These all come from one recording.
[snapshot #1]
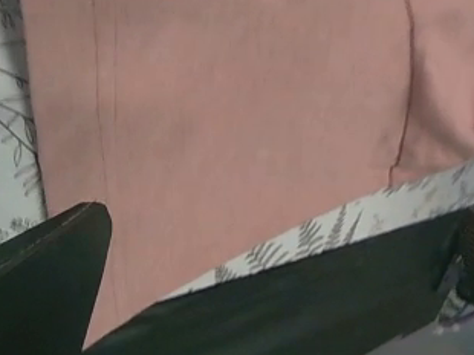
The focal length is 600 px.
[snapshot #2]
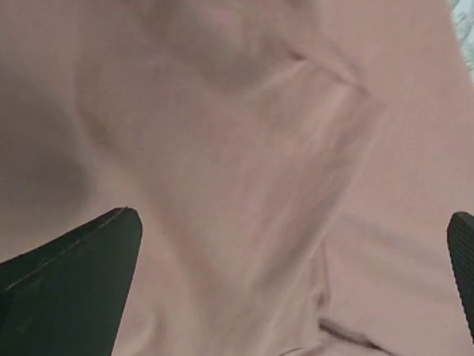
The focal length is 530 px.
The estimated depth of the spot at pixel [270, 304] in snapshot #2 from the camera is 10 inches.
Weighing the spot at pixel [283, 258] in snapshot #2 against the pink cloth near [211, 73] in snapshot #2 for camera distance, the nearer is the pink cloth near [211, 73] in snapshot #2.
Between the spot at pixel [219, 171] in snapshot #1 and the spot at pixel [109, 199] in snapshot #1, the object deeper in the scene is the spot at pixel [219, 171] in snapshot #1.
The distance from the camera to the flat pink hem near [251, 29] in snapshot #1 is 8 inches.
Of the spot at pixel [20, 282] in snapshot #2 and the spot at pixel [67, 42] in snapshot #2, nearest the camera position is the spot at pixel [20, 282] in snapshot #2.
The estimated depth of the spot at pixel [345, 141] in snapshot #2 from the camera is 9 inches.
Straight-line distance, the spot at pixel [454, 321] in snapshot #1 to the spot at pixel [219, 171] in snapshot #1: 17 inches.
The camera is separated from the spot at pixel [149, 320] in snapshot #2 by 9 inches.
